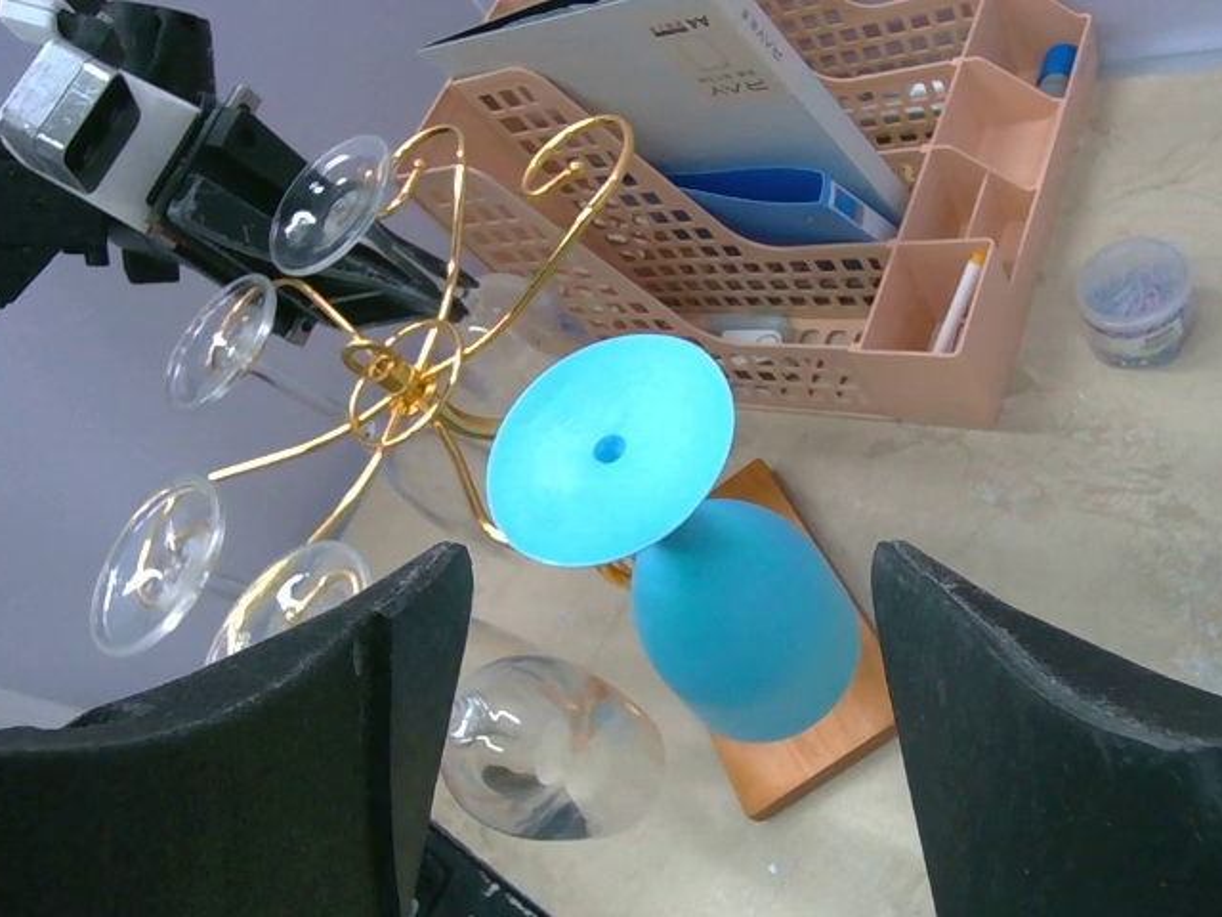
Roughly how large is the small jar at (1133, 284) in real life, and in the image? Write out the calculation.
Real span ≈ 7.5 cm
Edges: (1127, 239), (1145, 366)
Apparent span = √((1145 − 1127)² + (366 − 239)²) = 128 px
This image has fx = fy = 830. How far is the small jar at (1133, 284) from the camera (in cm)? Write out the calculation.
Depth = focal length × real span / apparent span = 830 × 7.5 / 128 = 48.6 cm
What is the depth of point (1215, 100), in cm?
55.8
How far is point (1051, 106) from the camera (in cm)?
57.9
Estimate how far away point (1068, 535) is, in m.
0.480
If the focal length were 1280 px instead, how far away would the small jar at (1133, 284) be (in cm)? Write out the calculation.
Depth = focal length × real span / apparent span = 1280 × 7.5 / 128 = 75.0 cm
